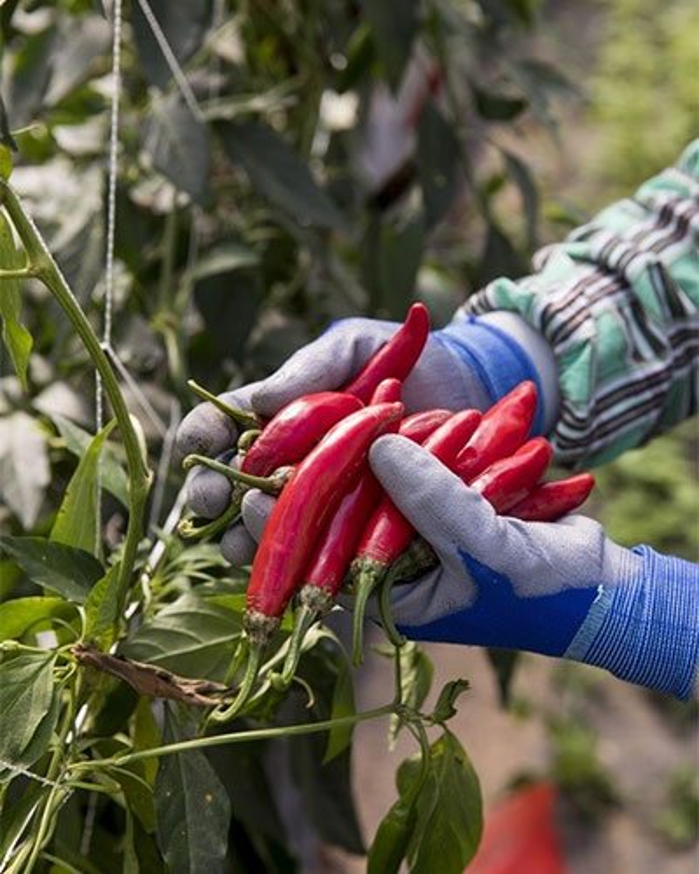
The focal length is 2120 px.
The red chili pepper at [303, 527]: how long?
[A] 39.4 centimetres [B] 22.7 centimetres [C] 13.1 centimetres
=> C
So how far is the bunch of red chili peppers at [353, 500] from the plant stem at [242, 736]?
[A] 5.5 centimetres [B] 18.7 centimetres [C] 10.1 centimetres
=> C
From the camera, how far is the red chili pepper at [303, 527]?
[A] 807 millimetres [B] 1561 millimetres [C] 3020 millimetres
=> A
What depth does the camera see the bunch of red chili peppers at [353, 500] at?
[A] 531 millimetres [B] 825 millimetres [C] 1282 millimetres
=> B
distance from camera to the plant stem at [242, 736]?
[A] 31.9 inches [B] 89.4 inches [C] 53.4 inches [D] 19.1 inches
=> A
